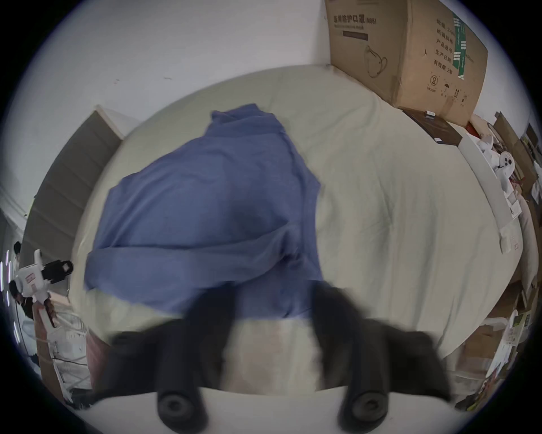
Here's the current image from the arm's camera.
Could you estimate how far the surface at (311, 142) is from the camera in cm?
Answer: 27.9 centimeters
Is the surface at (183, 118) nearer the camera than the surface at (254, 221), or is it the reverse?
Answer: the surface at (254, 221)
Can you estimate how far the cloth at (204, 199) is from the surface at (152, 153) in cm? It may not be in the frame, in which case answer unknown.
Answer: 37.5 centimeters
